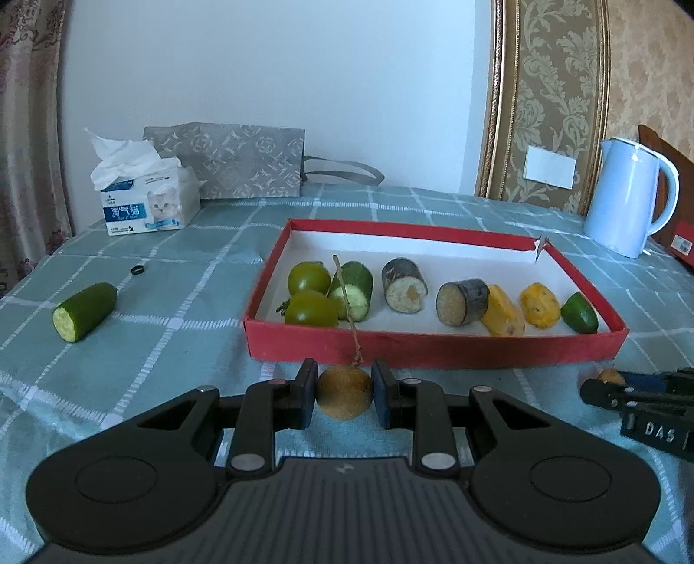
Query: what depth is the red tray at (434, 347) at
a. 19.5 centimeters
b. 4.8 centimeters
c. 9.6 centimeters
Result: a
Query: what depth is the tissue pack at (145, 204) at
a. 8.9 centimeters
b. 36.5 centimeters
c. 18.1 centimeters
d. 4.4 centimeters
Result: b
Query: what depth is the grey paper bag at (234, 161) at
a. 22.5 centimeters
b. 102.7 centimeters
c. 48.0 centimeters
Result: c
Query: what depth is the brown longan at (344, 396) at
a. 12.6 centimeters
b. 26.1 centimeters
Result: a
